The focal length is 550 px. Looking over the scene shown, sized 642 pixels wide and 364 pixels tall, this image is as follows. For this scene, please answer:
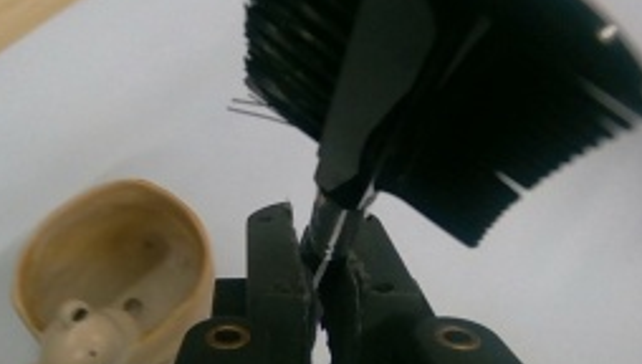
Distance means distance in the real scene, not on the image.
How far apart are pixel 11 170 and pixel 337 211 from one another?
26.8 centimetres

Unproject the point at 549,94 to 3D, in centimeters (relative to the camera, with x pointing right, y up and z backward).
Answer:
(2.5, 1.0, -6.5)

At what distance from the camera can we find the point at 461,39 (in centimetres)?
6.4

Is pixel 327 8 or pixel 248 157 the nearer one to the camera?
pixel 327 8

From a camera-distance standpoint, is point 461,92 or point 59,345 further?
point 59,345

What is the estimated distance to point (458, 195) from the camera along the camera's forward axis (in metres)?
0.080

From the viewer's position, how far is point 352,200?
0.278ft

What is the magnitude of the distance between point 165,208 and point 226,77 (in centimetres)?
14.0

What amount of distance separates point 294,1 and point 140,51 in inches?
11.56

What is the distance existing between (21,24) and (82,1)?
49 millimetres

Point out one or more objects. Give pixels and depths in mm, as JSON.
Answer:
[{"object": "black brush", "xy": [451, 64], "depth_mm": 66}, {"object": "cup", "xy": [109, 284], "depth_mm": 258}]

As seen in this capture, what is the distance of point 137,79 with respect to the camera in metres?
0.328

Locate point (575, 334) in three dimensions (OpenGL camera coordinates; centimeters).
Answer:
(13.7, -8.4, -31.1)

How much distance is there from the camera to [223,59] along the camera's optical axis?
345 mm

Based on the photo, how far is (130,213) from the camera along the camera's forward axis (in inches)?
9.06

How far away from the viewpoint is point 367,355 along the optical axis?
0.259ft

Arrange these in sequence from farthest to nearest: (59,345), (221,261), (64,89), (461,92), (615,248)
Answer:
(615,248) → (64,89) → (221,261) → (59,345) → (461,92)

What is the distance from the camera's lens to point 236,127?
0.327m
